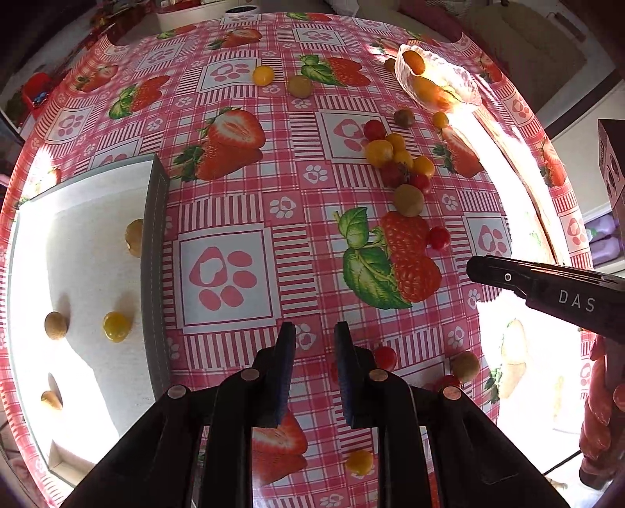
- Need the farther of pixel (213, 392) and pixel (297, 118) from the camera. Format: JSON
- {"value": "pixel (297, 118)"}
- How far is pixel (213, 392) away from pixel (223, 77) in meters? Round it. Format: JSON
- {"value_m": 0.29}
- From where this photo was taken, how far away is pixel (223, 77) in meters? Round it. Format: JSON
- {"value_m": 0.19}
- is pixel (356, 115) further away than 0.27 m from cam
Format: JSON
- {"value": false}
